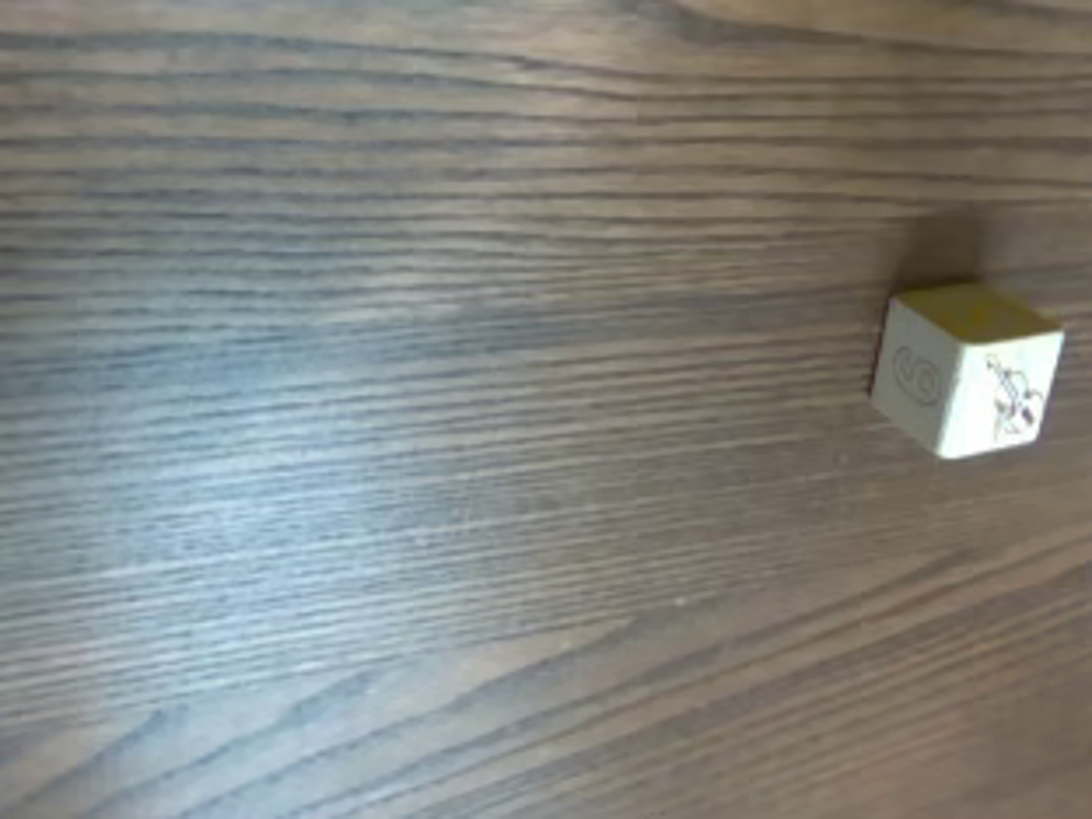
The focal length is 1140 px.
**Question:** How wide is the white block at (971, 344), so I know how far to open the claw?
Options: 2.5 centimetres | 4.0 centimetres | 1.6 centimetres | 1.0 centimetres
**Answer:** 4.0 centimetres

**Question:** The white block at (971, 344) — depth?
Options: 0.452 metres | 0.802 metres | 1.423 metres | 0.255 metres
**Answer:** 0.255 metres

